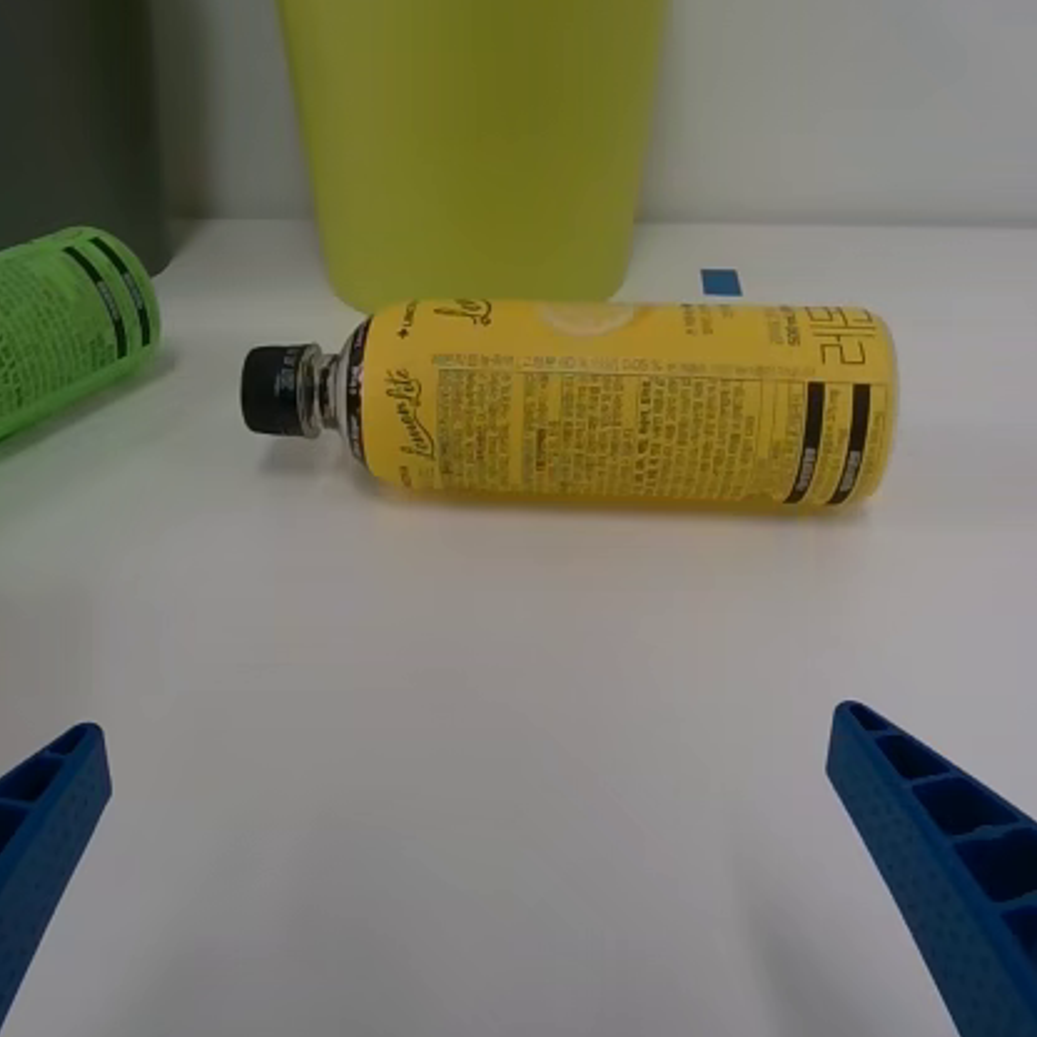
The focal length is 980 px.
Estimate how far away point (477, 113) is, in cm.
40.7
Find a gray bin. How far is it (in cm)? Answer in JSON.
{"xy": [13, 8], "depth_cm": 42.2}
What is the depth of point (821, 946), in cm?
19.3
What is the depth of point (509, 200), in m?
0.430
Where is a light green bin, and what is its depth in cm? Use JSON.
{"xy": [477, 8], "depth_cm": 38.2}
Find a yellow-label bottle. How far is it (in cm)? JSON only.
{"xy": [597, 400], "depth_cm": 29.6}
